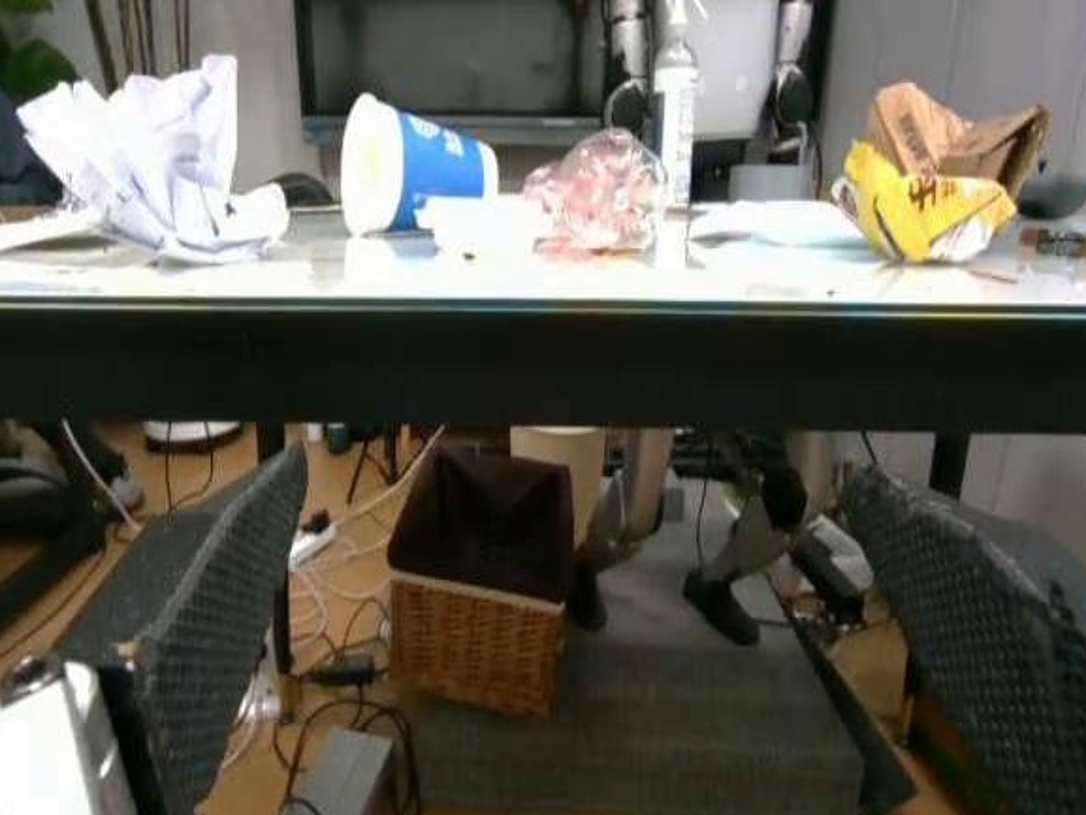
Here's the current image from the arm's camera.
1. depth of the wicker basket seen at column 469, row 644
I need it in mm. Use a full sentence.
The distance from the camera to the wicker basket seen at column 469, row 644 is 1072 millimetres.
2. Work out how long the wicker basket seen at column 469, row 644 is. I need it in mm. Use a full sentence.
From one end to the other, the wicker basket seen at column 469, row 644 is roughly 289 millimetres.
